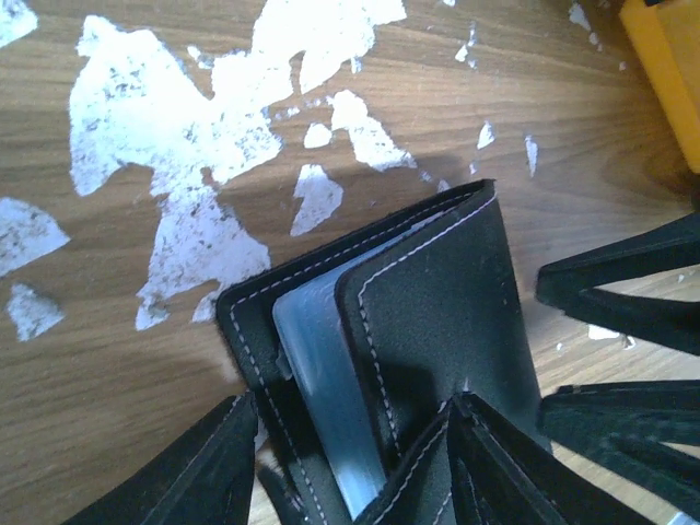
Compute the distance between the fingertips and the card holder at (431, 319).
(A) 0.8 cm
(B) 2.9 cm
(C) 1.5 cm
B
